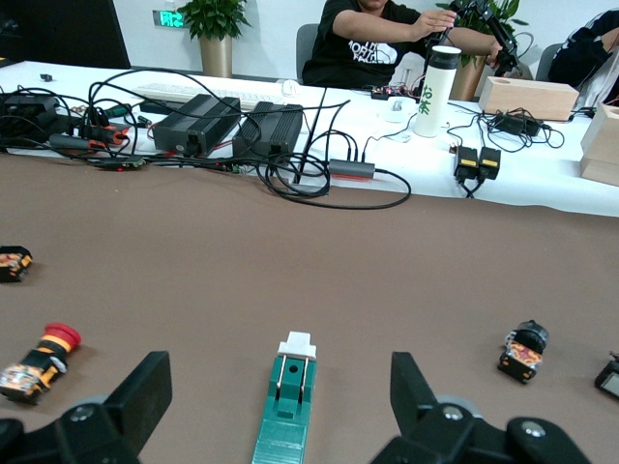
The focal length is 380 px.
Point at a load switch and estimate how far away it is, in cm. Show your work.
Pixel: (287, 406)
Edge pixels: (266, 396), (311, 403)
Span in the image = √((311 − 266)² + (403 − 396)²) = 46 px
Physical span ≈ 4.3 cm
Depth = focal length × physical span / span in the image = 380 × 4.3 / 46 = 35.5 cm
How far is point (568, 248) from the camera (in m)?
0.624
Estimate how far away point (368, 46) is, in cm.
160.5
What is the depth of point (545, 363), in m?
0.440
